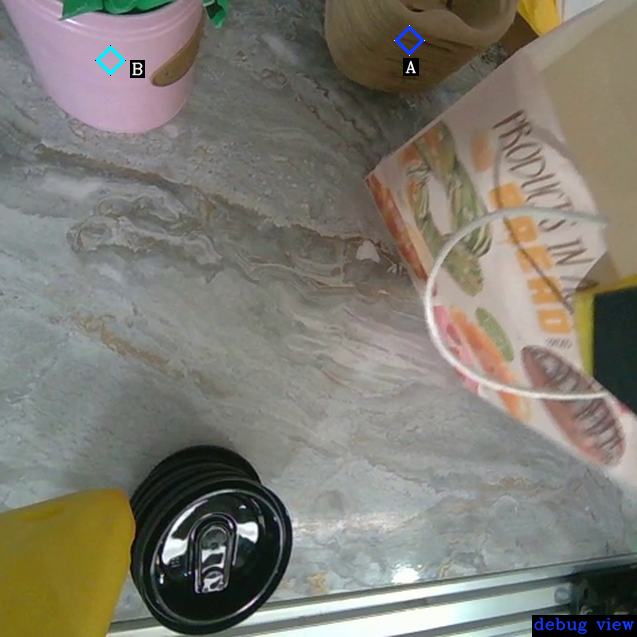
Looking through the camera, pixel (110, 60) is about 0.274 metres away.
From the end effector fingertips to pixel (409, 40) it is 0.328 metres.
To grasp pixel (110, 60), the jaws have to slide left.
